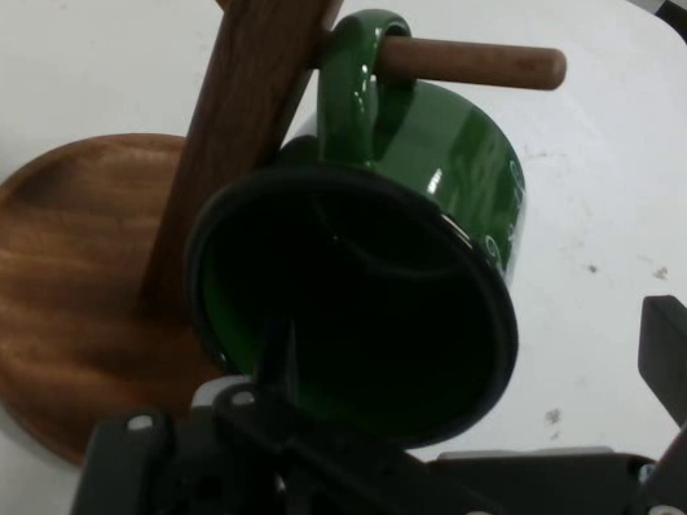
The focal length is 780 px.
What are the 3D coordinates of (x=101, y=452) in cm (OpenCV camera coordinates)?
(-3.8, 3.0, 12.3)

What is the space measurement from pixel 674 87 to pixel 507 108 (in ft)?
0.566

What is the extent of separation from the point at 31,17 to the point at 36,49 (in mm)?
22

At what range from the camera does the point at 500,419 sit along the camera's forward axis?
0.340 m

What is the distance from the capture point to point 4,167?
12.52 inches

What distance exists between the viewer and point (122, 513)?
106 millimetres

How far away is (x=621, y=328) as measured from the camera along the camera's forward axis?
1.319ft

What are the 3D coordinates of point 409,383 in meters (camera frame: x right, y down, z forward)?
(0.019, 0.037, 0.230)

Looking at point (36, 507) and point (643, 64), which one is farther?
point (643, 64)

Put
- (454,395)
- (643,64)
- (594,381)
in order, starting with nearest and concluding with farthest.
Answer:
1. (454,395)
2. (594,381)
3. (643,64)

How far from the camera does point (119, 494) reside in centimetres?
11.1

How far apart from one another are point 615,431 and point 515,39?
285 mm

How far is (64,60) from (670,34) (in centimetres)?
48.1

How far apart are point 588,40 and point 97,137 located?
0.389m

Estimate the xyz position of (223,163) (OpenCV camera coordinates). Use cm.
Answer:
(-3.4, -2.6, 21.7)

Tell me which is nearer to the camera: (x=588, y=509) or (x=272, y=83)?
(x=588, y=509)

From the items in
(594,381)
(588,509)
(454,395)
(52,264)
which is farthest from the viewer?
(594,381)

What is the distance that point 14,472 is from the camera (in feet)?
0.833

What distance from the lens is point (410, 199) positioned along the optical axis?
0.182 m

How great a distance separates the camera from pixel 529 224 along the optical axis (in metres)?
0.423

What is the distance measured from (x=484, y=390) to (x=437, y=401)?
0.020m

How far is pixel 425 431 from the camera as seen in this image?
8.50 inches

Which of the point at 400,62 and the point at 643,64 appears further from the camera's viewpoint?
the point at 643,64
